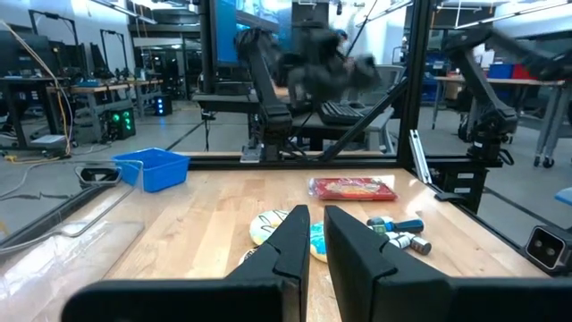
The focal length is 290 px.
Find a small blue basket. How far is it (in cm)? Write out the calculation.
Location: (165, 165)
Opposite edges: (122, 176), (188, 162)
Apparent span = √((188 − 122)² + (176 − 162)²) = 67 px
Actual span ≈ 14.8 cm
Depth = focal length × actual span ÷ apparent span = 290 × 14.8 ÷ 67 = 64.1 cm
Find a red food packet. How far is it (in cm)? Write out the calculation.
Location: (328, 188)
Opposite edges: (310, 189), (390, 189)
Apparent span = 390 − 310 = 80 px
Actual span ≈ 16.4 cm
Depth = focal length × actual span ÷ apparent span = 290 × 16.4 ÷ 80 = 59.5 cm
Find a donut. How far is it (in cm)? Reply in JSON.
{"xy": [266, 222], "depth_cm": 45.8}
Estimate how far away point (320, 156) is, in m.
0.763
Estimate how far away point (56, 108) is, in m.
3.737
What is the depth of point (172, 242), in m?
0.430
